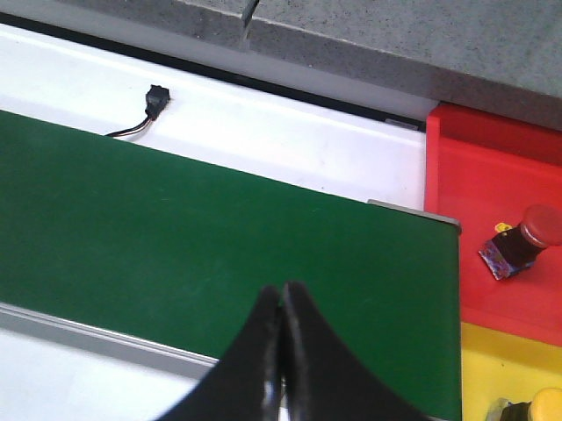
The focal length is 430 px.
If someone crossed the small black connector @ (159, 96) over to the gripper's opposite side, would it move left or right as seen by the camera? Right.
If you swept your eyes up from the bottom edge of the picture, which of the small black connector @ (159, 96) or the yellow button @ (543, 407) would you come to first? The yellow button.
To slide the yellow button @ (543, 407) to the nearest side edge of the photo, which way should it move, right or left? Right.
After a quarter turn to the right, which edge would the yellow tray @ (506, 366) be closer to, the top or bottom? Bottom.
